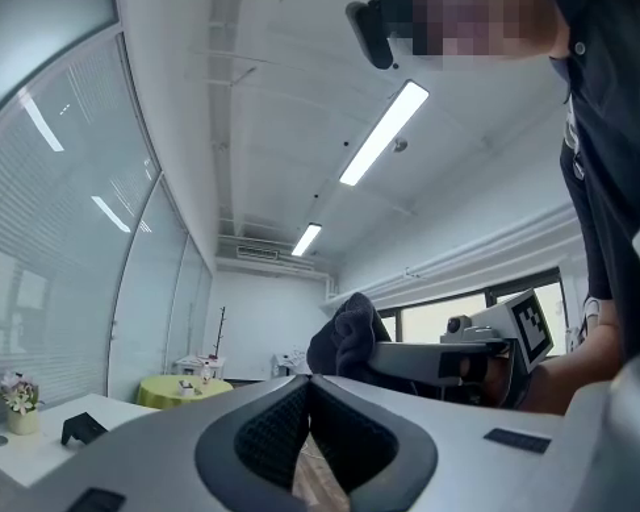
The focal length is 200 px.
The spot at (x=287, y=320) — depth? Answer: 4.17 meters
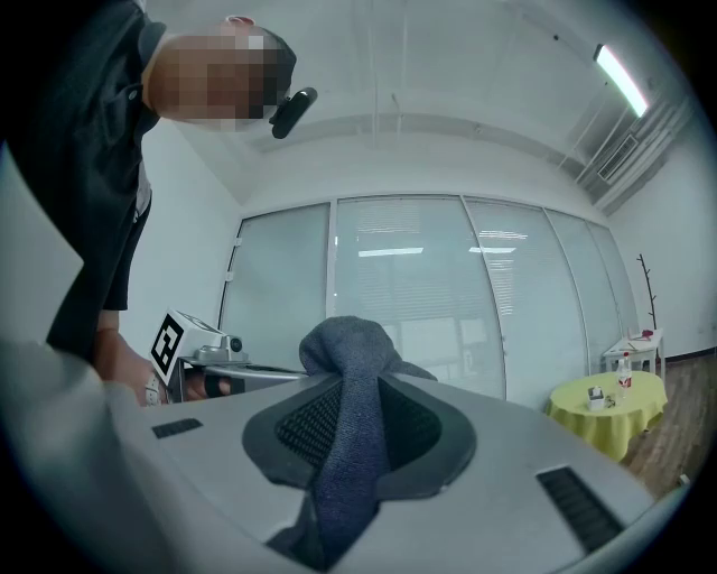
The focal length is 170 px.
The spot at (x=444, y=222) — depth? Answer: 1.16 meters
